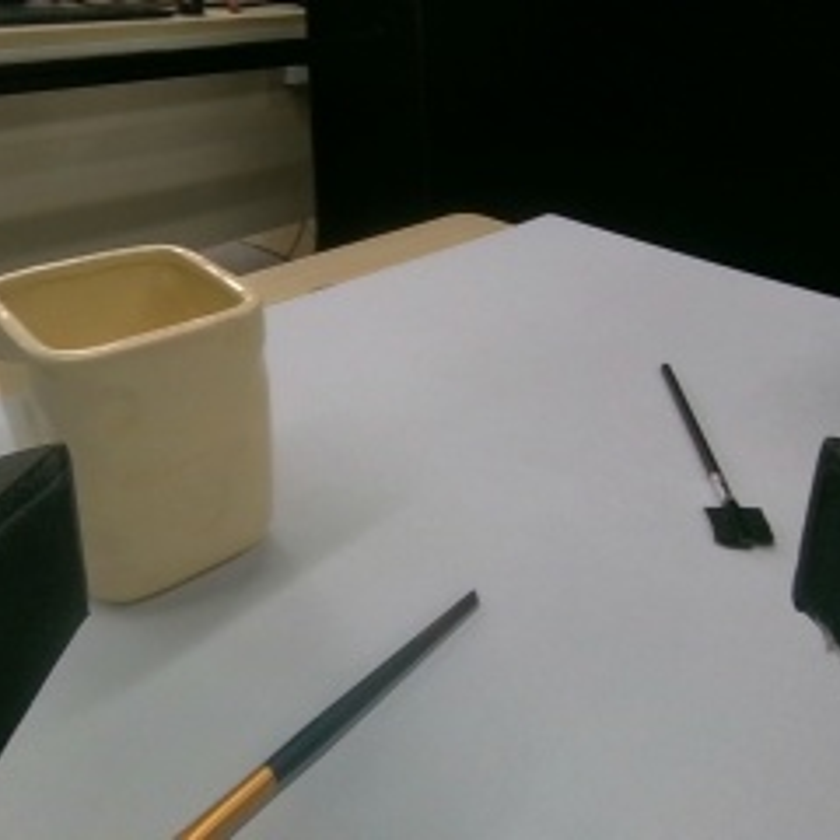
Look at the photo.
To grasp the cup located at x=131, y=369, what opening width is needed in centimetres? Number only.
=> 8.2
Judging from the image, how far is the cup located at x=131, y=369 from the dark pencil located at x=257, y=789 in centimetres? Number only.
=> 13.2
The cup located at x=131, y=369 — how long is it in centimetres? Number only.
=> 13.0
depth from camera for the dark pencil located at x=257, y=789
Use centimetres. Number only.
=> 22.3
